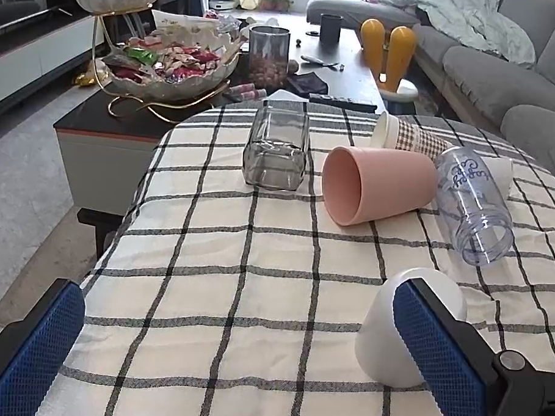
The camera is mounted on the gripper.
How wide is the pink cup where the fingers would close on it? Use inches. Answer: 2.5 inches.
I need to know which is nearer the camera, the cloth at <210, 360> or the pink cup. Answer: The cloth.
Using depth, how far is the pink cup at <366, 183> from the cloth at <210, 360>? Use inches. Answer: 7.6 inches.
